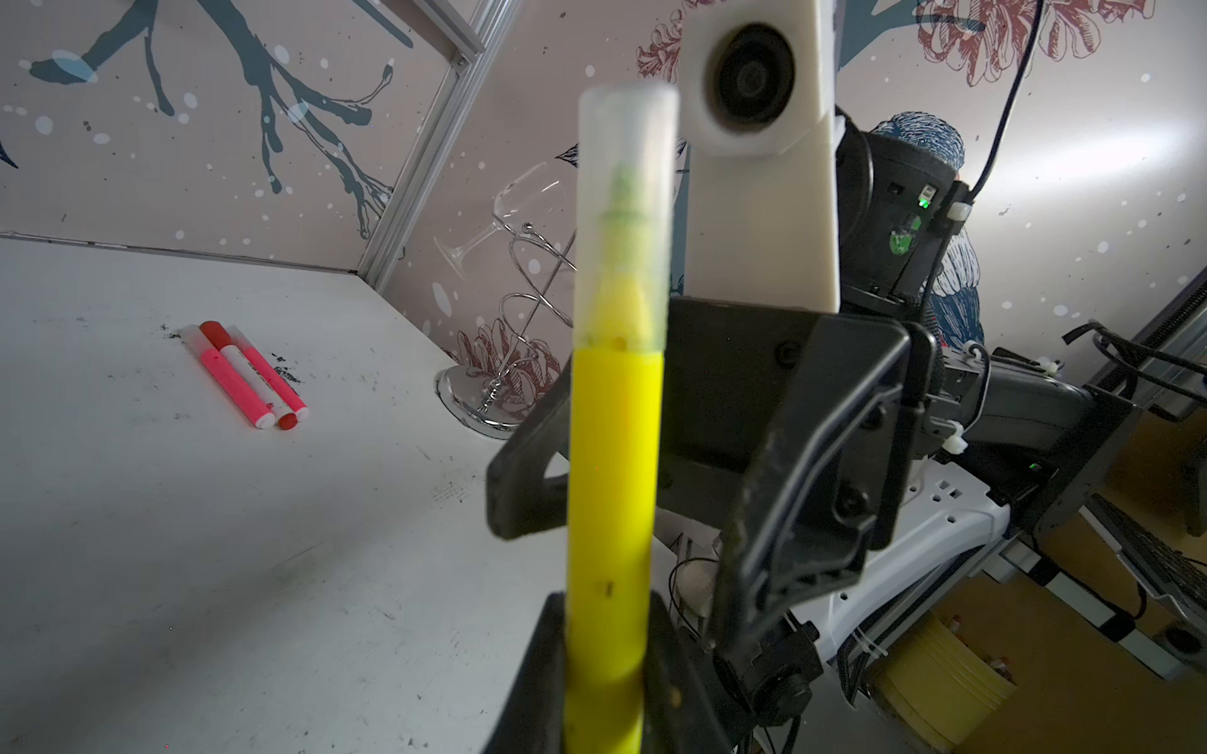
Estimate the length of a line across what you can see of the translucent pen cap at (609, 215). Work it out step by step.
Physical size ≈ 1.5 cm
Opposite edges: (576, 215), (671, 217)
Apparent size = √((671 − 576)² + (217 − 215)²) = 95 px
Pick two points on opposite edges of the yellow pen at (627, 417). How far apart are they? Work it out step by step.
Physical size ≈ 1.5 cm
Opposite edges: (571, 416), (659, 419)
Apparent size = √((659 − 571)² + (419 − 416)²) = 88 px
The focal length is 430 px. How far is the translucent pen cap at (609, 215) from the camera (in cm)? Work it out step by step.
Depth = focal length × physical size ÷ apparent size = 430 × 1.5 ÷ 95 = 6.8 cm
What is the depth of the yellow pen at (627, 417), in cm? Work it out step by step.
Depth = focal length × physical size ÷ apparent size = 430 × 1.5 ÷ 88 = 7.3 cm
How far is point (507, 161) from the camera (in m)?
0.723
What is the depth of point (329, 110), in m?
0.598
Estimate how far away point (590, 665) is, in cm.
7.0
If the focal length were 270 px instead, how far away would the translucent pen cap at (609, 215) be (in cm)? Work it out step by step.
Depth = focal length × physical size ÷ apparent size = 270 × 1.5 ÷ 95 = 4.3 cm
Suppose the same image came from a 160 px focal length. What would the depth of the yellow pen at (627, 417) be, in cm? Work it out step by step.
Depth = focal length × physical size ÷ apparent size = 160 × 1.5 ÷ 88 = 2.7 cm
